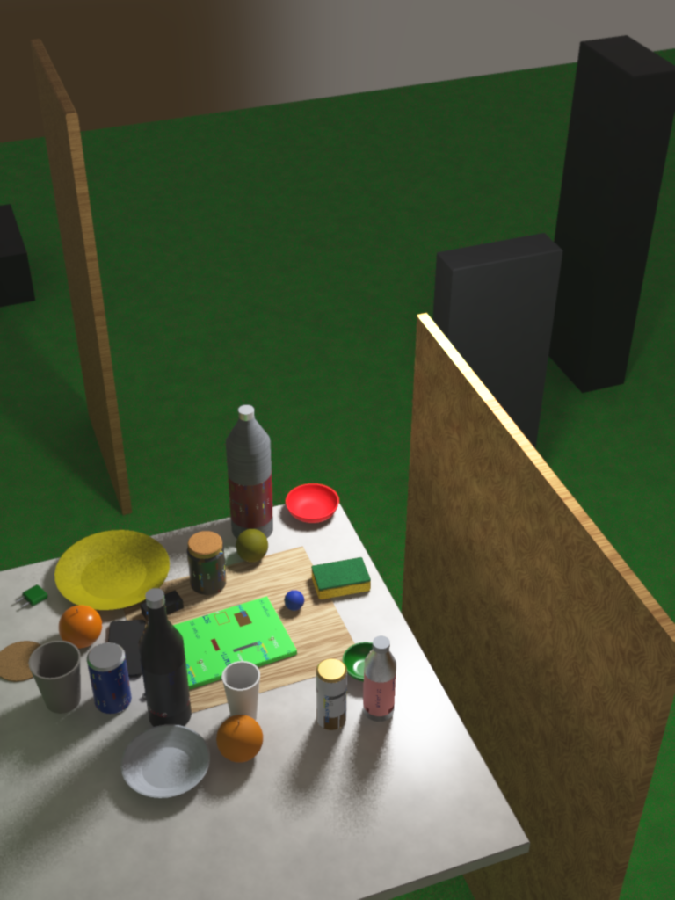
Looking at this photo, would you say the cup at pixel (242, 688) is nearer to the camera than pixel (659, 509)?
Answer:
Yes.
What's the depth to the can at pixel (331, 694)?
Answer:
Approximately 2.04 m.
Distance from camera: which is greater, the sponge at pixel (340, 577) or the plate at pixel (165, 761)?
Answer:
The sponge.
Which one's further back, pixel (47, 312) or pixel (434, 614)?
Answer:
Pixel (47, 312).
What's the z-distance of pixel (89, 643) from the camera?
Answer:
Approximately 2.23 m.
